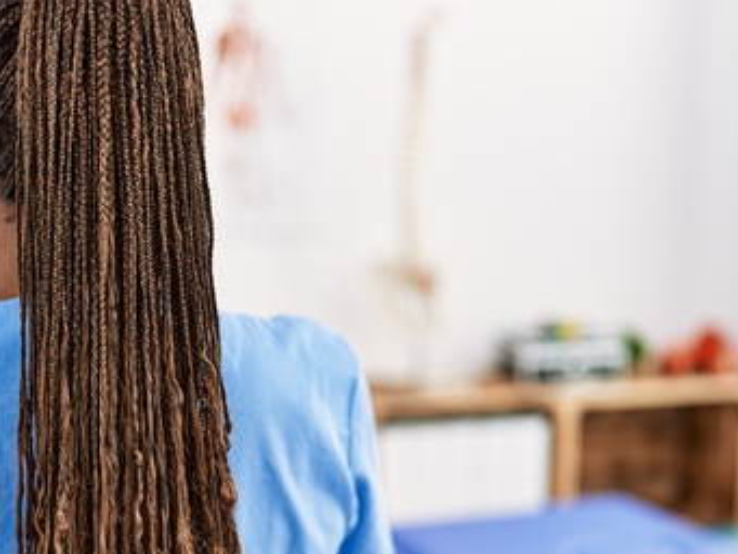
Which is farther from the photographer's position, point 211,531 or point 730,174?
point 730,174

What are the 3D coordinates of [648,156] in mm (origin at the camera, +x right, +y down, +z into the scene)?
(634, -272, 3348)

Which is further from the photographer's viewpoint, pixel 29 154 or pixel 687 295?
pixel 687 295

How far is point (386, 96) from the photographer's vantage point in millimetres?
3078

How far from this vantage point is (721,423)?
126 inches

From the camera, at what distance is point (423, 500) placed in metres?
2.96

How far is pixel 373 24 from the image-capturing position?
305 cm

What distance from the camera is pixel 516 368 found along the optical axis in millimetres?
3116

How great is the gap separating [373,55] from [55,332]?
2.24 m

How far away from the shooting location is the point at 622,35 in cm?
328

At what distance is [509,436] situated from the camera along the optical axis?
2.99 metres

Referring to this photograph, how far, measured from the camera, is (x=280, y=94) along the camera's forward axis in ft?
9.73

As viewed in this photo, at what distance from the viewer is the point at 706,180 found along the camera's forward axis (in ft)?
11.0

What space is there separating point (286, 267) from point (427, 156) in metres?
0.40

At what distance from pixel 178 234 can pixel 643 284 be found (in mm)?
2605

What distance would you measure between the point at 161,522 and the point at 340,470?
164mm

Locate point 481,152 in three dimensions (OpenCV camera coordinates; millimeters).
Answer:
(245, -271, 3188)

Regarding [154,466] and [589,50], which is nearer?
[154,466]

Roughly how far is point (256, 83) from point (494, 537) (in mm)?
1156

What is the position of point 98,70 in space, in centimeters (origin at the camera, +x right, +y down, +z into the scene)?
(-16, -13, 87)

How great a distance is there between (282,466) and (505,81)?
2.29m
